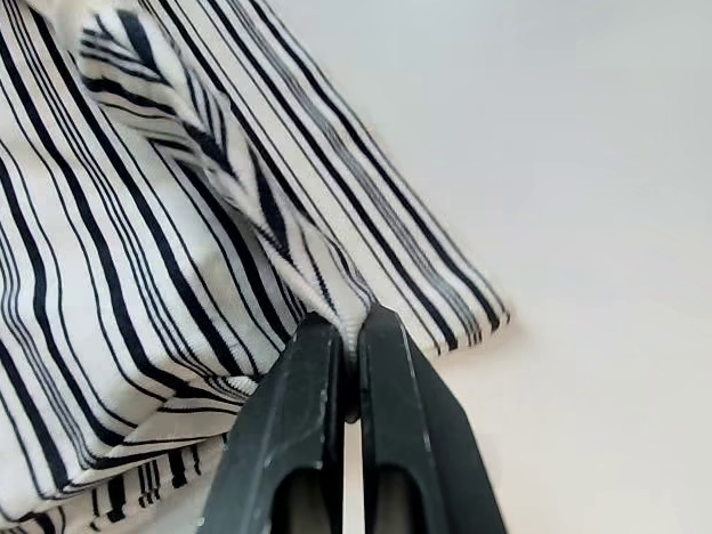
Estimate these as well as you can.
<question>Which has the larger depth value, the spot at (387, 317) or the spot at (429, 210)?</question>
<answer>The spot at (429, 210)</answer>
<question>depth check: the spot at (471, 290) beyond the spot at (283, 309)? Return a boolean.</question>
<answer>True</answer>
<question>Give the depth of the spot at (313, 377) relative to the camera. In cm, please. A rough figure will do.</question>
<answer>6 centimetres</answer>
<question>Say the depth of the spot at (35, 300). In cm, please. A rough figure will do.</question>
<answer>11 centimetres</answer>
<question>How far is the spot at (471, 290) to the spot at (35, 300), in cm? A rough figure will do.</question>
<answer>15 centimetres</answer>
